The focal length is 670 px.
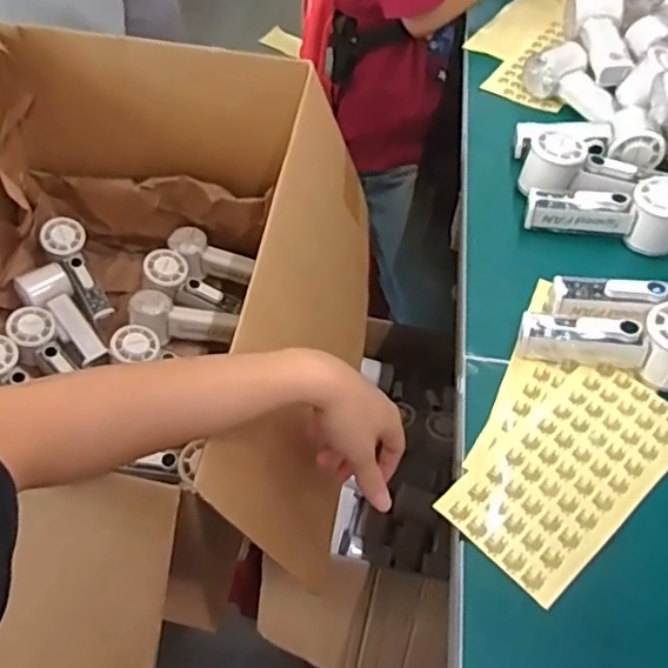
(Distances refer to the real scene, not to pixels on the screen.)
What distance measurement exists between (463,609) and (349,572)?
14.11 inches

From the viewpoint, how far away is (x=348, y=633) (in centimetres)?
83.6

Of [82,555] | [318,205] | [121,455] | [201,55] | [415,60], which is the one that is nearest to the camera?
[121,455]

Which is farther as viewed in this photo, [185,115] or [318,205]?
[185,115]

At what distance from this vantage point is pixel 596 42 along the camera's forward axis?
85.9cm

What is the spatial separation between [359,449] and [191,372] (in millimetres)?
141

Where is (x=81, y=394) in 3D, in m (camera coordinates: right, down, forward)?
(-0.152, 0.037, 0.394)

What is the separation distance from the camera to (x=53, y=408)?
384 mm

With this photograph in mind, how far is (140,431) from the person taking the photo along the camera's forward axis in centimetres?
40.8

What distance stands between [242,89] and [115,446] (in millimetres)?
598

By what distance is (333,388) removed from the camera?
0.47m

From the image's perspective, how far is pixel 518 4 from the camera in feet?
3.44

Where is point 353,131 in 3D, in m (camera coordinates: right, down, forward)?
(0.032, -0.346, 1.152)

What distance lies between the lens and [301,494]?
1.784 feet

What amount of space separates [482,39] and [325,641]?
86.0cm

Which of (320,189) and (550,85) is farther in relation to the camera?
(550,85)

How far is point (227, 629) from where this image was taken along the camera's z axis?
114.9 centimetres

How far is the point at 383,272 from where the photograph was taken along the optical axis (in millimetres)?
1221

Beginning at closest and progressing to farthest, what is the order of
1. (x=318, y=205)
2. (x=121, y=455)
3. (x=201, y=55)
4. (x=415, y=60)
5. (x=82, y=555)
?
(x=121, y=455), (x=82, y=555), (x=318, y=205), (x=201, y=55), (x=415, y=60)

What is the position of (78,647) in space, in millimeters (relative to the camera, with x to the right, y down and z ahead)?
(-183, 224, 464)

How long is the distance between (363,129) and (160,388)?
831 millimetres

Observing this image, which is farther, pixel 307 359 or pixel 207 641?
pixel 207 641

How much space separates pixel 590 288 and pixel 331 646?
54.7 centimetres
